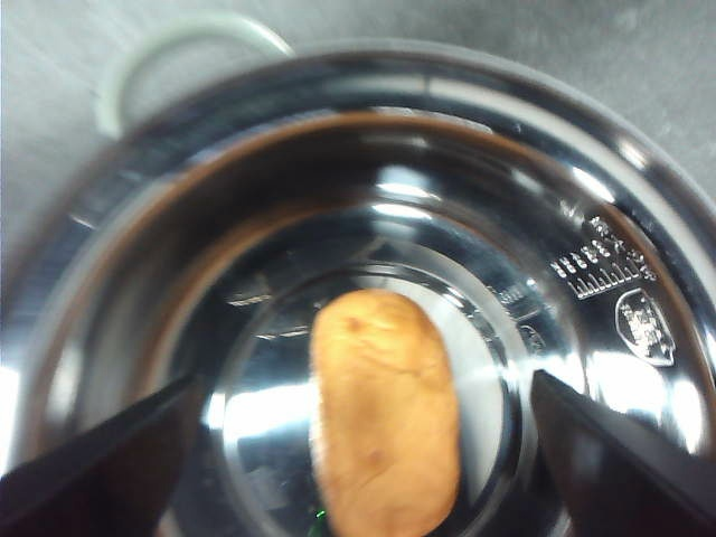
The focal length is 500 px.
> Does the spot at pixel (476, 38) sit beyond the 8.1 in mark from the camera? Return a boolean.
true
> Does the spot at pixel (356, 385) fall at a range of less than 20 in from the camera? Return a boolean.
true
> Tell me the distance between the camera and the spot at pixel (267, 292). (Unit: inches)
8.9 in
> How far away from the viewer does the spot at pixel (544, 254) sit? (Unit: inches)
8.0 in
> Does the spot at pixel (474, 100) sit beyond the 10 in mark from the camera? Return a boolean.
false
